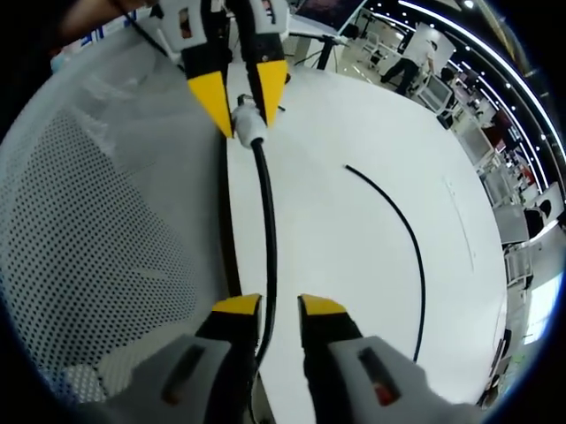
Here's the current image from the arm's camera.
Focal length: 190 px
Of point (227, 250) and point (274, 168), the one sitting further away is point (274, 168).
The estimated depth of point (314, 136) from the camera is 31.8 centimetres.
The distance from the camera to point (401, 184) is 32.1 centimetres.
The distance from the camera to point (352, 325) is 6.9 centimetres.
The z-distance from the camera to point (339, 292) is 21.3 centimetres.
